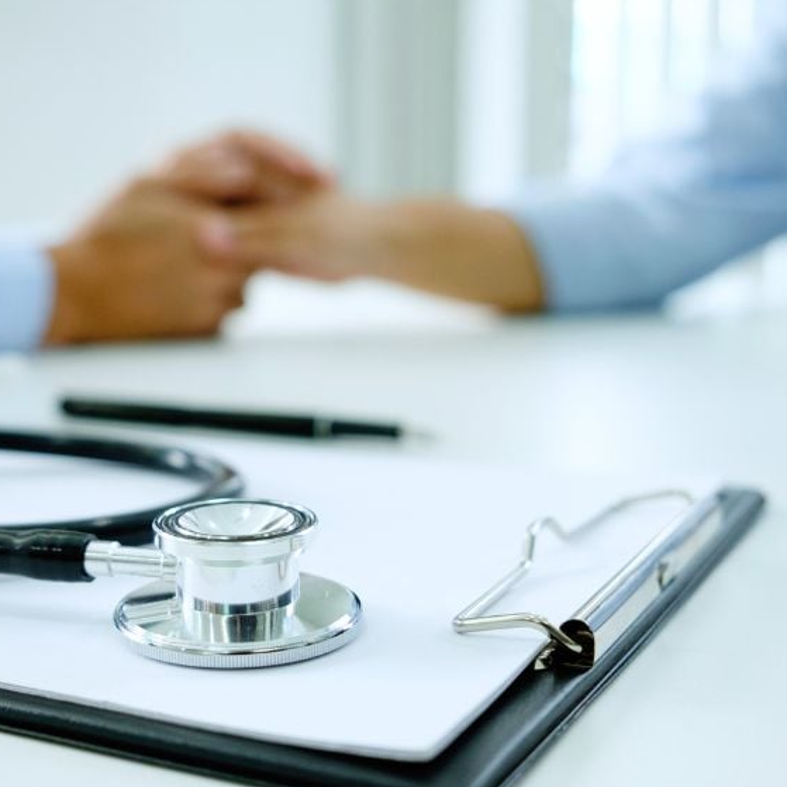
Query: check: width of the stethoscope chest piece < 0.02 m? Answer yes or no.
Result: no
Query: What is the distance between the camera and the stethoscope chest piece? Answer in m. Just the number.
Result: 0.408
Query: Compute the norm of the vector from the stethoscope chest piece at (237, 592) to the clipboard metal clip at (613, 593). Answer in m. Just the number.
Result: 0.084
